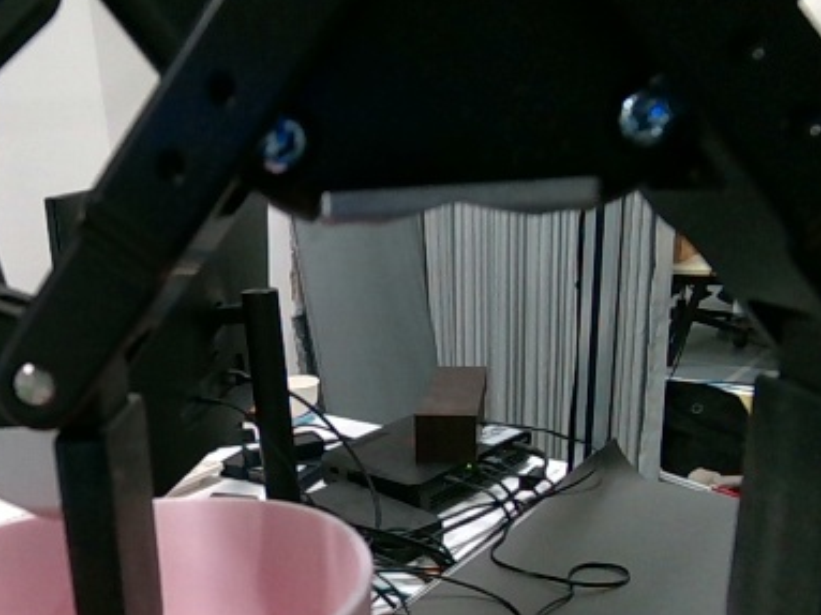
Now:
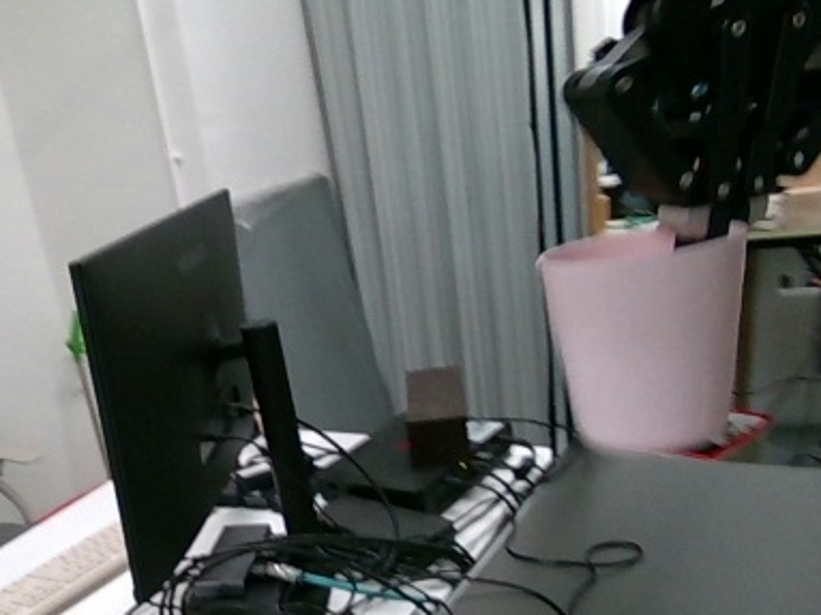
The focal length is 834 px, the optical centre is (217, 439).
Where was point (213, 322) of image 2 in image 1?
[218, 285]
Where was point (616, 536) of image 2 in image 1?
[607, 558]
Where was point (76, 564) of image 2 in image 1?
hidden
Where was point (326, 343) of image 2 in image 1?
[385, 338]
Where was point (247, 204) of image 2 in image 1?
hidden
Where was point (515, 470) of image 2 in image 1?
[522, 479]
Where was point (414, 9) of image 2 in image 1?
hidden
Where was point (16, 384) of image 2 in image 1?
hidden
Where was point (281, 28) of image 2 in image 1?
hidden
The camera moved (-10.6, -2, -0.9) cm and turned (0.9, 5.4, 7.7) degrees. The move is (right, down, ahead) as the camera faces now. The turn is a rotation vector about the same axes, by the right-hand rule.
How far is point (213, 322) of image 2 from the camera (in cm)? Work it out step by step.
In image 1: (218, 285)
Lens distortion: small
With the camera's turn undone = (218, 285) rotated by (-0.9, -5.4, -7.7) degrees = (120, 304)
Disparity in x = 120 - 213 = -93 px
Pixels from centre = 120 - 217 = -97 px
Depth = (focal length · move right - pixels from centre · move ahead) / disparity = (834 · (-10.6) - (-97) · (-0.9)) / (-93) = (-8840.4 - 87.3) / (-93) = -8927.7 / (-93) = 96.0 cm
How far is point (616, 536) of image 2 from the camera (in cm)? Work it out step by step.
In image 1: (607, 558)
Lens distortion: small
With the camera's turn undone = (607, 558) rotated by (-0.9, -5.4, -7.7) degrees = (528, 520)
Disparity in x = 528 - 616 = -88 px
Pixels from centre = 528 - 217 = 311 px
Depth = (focal length · move right - pixels from centre · move ahead) / disparity = (834 · (-10.6) - 311 · (-0.9)) / (-88) = (-8840.4 - (-279.9)) / (-88) = -8560.5 / (-88) = 97.3 cm
